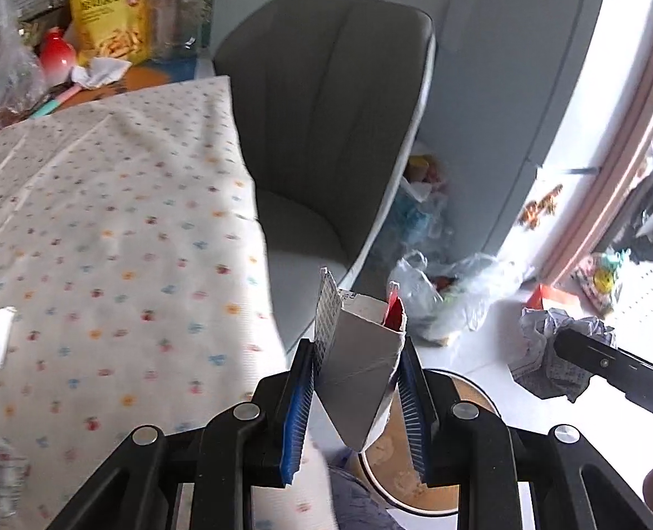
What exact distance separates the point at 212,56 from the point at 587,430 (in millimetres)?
1546

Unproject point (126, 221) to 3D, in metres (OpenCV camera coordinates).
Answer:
(-0.157, -0.033, 0.234)

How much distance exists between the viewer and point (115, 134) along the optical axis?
13.26 inches

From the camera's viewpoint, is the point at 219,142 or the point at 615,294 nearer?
the point at 219,142

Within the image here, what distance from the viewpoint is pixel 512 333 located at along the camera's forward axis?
1.09 m

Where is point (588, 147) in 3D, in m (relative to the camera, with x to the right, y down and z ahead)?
(0.771, -0.353, 0.749)

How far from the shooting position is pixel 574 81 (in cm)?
55.6

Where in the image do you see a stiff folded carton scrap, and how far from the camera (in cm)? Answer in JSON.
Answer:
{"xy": [360, 357], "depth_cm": 10.2}

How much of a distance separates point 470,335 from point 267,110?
3.041 feet

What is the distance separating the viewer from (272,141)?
2.325ft

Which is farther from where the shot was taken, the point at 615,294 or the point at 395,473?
the point at 615,294

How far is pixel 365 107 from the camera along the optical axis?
1.847 feet

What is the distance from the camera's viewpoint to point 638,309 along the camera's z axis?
119.8cm

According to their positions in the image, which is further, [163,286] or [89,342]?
[163,286]

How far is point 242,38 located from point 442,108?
718 mm

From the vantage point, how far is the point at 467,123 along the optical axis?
3.072 feet

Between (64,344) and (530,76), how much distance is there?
1000 mm

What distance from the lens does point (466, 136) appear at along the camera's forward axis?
3.146ft
